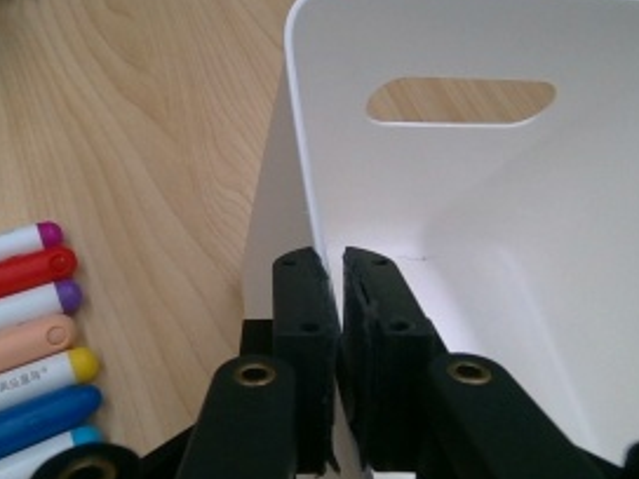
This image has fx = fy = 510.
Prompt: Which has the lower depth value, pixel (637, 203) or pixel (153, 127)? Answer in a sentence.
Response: Pretty sure it's pixel (637, 203).

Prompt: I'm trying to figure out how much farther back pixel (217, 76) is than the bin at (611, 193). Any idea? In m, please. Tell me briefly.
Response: Estimated 0.084 m.

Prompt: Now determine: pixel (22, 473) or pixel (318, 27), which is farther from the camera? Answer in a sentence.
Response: The farther one is pixel (22, 473).

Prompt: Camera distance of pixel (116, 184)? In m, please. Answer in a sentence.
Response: The camera is 0.265 m from pixel (116, 184).

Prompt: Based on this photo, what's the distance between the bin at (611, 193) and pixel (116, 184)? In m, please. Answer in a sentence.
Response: I get 0.241 m.

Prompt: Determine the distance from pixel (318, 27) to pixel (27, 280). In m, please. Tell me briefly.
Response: Roughly 0.162 m.

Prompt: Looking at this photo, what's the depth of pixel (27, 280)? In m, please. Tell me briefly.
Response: Maybe 0.214 m.

